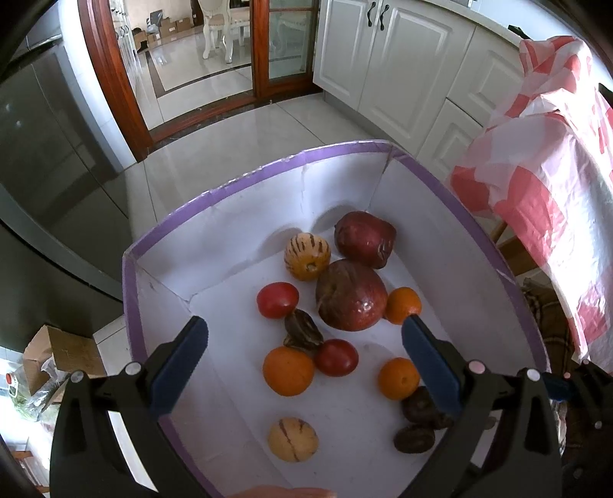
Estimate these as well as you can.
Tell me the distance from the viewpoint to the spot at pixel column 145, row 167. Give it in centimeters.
Depth: 99 cm.
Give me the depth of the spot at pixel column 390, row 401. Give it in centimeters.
The camera is 20 cm from the spot at pixel column 390, row 401.
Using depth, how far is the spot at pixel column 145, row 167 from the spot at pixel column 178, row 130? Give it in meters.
approx 0.30 m
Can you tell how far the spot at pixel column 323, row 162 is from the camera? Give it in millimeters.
That's 191 mm.
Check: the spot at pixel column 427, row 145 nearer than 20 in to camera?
No.
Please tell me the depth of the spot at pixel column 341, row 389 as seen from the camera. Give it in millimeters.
Approximately 202 mm.
